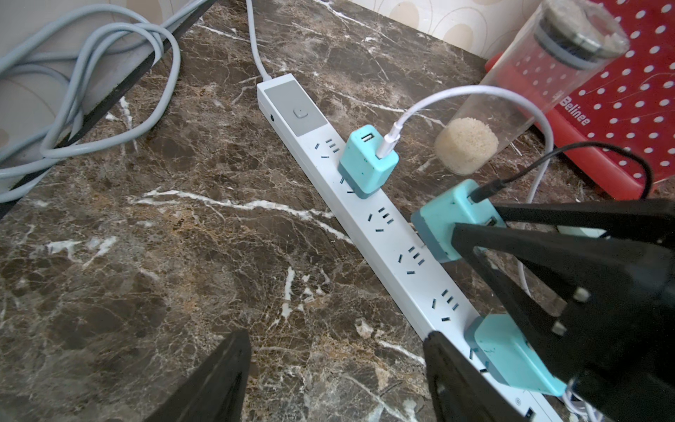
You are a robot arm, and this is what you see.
Aligning the TCP with the white power strip at (434, 305) requires a shift to the right.
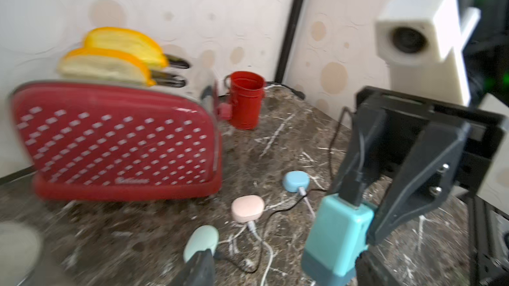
Aligning the TCP with the teal charger at (336, 239) requires a shift to the right.
